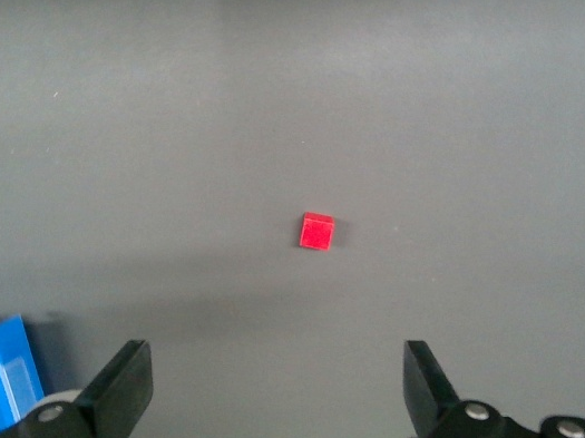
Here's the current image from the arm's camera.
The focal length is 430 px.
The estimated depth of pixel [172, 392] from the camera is 61 cm.
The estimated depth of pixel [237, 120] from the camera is 53 cm.
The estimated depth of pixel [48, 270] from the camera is 58 cm.
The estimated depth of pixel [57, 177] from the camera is 55 cm.
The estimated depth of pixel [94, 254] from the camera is 57 cm.
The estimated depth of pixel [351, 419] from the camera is 61 cm.
